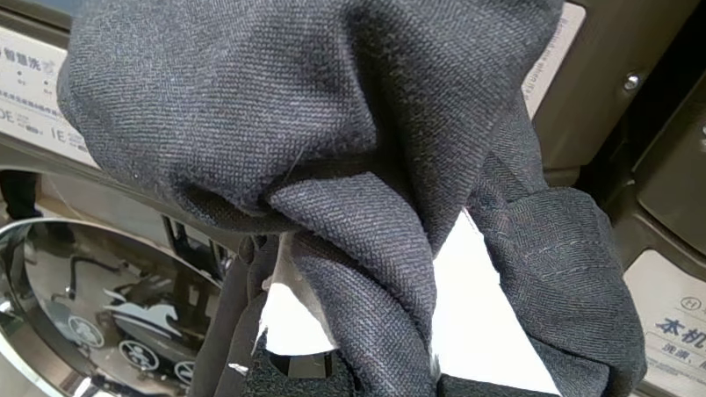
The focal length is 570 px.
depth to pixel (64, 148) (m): 0.45
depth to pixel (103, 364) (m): 0.72
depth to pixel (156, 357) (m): 0.68
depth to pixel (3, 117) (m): 0.44
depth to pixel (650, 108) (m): 0.37
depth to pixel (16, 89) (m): 0.42
